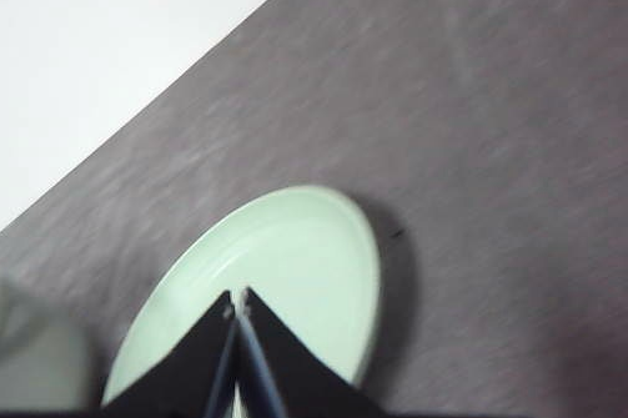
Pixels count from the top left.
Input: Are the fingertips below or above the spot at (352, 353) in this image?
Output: Above.
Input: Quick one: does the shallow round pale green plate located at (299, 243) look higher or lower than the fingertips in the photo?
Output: Higher.
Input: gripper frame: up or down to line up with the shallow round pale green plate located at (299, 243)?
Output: Down.
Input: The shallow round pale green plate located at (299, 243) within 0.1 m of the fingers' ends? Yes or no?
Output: No.
